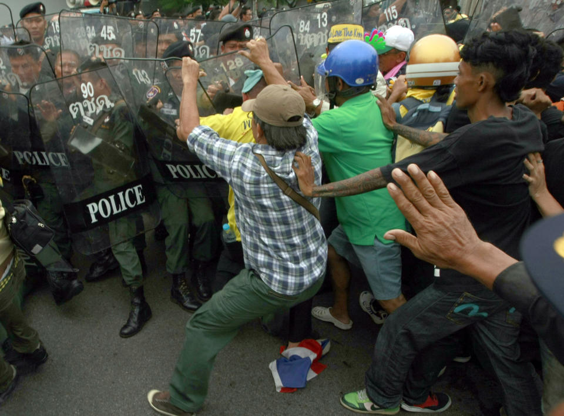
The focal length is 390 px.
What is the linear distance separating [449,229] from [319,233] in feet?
3.36

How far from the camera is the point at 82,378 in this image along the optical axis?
8.25 ft

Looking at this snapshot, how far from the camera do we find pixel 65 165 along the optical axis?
2.54 metres

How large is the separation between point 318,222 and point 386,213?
0.46 m

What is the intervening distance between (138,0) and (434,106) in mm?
11584

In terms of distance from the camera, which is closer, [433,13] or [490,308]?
[490,308]

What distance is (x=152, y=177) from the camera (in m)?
3.00

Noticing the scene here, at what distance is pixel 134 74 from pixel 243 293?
5.25 feet

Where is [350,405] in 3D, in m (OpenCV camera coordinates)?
(0.39, 1.13, 2.25)

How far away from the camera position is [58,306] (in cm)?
321

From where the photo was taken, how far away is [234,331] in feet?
6.88

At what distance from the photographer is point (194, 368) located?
2010mm

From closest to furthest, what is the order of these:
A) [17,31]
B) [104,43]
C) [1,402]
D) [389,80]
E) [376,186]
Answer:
[376,186]
[1,402]
[389,80]
[104,43]
[17,31]

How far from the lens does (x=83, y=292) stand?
11.1ft

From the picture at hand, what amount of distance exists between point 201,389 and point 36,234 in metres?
1.26

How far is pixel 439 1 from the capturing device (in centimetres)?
374

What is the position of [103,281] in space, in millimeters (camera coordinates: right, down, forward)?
(-1598, 659, 3521)

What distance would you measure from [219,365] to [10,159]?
7.28ft

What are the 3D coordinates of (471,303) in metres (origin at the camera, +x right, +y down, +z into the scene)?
(0.85, 0.43, 1.78)

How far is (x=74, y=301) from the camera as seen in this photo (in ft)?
10.7

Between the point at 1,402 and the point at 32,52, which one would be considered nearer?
the point at 1,402

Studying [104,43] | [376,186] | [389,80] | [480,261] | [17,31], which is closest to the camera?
[480,261]

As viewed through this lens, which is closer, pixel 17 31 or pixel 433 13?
pixel 433 13
